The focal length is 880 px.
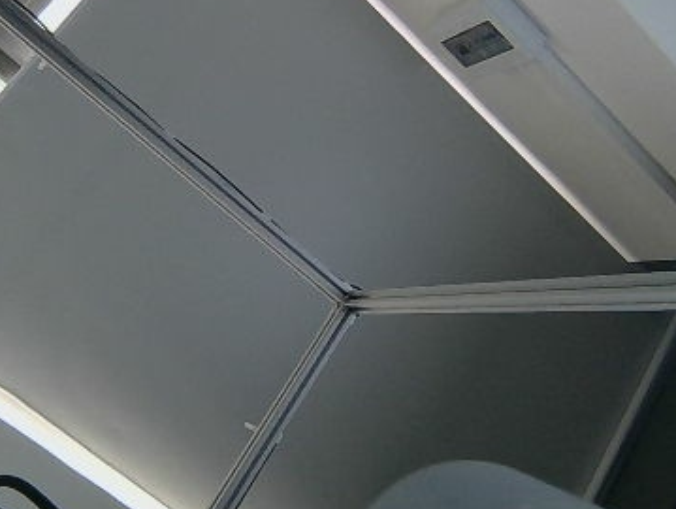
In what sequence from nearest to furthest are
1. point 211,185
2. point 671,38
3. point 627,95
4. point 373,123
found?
point 211,185, point 671,38, point 627,95, point 373,123

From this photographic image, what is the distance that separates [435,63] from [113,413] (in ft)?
5.089

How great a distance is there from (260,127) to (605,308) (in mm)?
1844

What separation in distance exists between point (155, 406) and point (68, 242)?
526 millimetres

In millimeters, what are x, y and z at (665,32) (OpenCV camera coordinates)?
(886, -600, 2407)

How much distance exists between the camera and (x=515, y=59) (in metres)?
2.675

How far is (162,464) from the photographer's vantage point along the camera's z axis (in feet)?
8.162

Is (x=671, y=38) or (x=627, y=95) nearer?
(x=671, y=38)

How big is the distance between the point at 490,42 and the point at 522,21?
0.124 meters

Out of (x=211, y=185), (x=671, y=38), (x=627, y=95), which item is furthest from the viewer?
(x=627, y=95)

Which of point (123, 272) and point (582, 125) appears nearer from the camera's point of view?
point (123, 272)

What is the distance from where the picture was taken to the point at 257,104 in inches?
106.45

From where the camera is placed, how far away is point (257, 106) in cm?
270.4

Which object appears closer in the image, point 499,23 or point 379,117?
point 499,23

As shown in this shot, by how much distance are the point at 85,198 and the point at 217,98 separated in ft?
1.708

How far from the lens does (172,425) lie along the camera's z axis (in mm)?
2504

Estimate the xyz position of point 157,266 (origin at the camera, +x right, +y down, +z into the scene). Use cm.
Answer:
(-52.0, 3.5, 249.4)

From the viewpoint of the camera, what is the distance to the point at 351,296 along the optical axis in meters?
1.487

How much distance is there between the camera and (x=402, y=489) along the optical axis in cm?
26.8

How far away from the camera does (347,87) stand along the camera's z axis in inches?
111.69

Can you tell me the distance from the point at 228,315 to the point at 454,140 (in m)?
1.016

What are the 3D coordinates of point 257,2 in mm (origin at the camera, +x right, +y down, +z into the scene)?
(-253, -784, 2703)

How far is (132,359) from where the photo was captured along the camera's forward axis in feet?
8.061
